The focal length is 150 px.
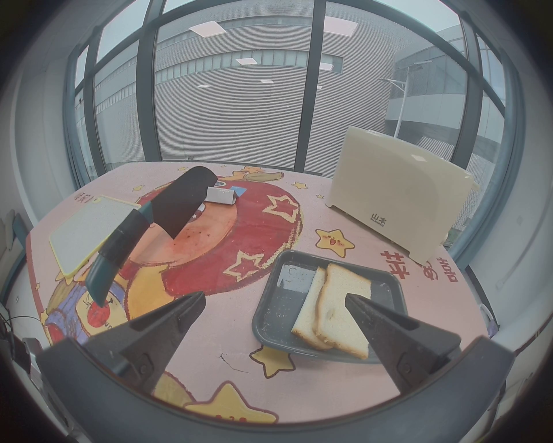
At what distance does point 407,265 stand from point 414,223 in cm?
6.8

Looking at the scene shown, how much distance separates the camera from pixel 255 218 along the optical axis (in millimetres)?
253

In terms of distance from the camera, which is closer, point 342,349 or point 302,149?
point 342,349

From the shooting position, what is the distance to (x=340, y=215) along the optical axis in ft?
0.94

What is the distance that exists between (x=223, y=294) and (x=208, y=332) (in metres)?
0.04

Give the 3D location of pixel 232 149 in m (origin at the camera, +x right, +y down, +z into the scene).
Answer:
(-0.373, -0.620, 1.181)

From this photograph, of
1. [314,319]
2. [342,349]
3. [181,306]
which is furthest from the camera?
[314,319]

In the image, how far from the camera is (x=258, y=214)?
263 mm

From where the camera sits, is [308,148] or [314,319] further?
[308,148]

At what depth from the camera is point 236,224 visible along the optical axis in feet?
0.77

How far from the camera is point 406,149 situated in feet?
0.53

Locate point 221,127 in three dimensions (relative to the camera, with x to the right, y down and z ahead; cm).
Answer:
(-44.7, -78.5, 107.6)

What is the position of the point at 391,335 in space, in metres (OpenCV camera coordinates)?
(0.056, 0.055, 0.051)

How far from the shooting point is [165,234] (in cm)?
20.0

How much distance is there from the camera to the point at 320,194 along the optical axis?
355mm

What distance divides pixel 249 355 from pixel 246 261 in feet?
0.34

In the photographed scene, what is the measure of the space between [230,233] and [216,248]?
35 mm

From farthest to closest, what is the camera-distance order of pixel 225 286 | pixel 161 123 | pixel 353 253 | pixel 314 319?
1. pixel 161 123
2. pixel 353 253
3. pixel 225 286
4. pixel 314 319

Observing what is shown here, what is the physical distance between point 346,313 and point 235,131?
133.3 cm

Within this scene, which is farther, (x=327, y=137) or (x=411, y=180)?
(x=327, y=137)

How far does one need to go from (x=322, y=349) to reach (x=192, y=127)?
5.189 feet

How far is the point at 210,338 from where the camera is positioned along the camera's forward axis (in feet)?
0.35

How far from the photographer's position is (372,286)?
15.7 cm
